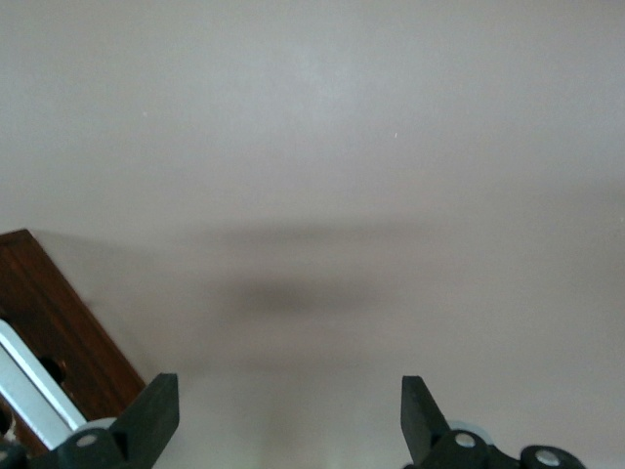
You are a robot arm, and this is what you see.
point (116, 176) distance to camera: 20.6 in
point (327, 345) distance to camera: 23.6 in
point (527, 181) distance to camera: 21.0 in
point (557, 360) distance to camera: 24.1 in
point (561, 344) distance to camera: 23.8 in
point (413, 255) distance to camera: 22.1 in
